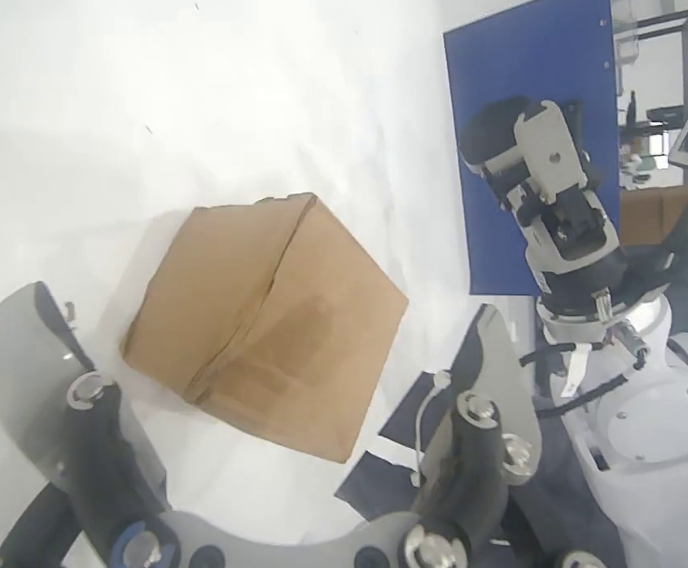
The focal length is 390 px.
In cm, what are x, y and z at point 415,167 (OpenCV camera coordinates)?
(7.6, -12.4, 43.1)

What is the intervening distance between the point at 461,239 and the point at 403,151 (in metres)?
0.200

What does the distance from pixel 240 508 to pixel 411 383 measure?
0.247m

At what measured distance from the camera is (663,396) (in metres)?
0.275

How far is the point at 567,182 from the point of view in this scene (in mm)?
220

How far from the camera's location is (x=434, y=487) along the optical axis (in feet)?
0.257

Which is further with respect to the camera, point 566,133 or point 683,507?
point 683,507

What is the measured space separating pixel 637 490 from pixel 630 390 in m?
0.099

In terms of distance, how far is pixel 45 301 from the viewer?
9.4cm

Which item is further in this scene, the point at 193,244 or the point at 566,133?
the point at 566,133

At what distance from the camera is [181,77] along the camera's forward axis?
0.626 feet

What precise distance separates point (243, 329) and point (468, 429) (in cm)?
7.2

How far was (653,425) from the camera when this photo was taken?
28.4 cm

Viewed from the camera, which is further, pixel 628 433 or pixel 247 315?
pixel 628 433

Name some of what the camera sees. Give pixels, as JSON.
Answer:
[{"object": "carton", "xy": [268, 336]}]

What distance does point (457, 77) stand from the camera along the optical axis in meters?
0.564

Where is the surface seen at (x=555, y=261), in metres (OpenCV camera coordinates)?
(0.136, -0.014, 0.266)

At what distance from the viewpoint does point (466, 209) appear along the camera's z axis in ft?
1.902
